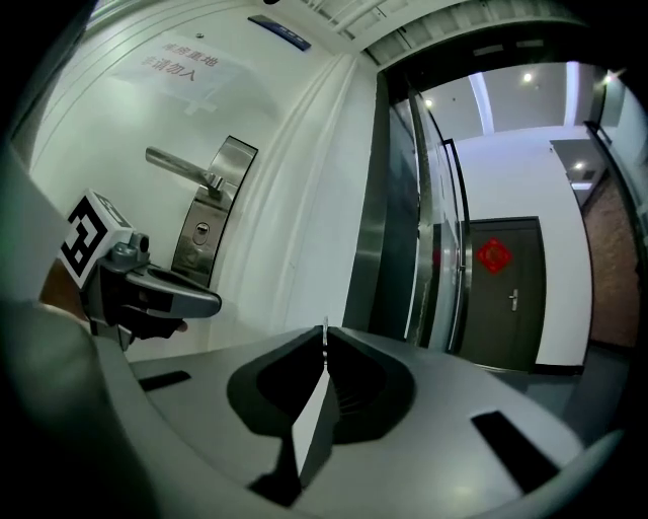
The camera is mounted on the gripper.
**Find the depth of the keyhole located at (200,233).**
208 mm

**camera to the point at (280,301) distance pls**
252 mm

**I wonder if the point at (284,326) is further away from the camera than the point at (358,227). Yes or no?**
No

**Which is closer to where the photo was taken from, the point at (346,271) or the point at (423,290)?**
The point at (423,290)

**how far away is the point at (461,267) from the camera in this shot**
799 mm

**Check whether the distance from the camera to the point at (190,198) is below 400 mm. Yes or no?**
Yes

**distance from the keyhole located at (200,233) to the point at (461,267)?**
1229 mm

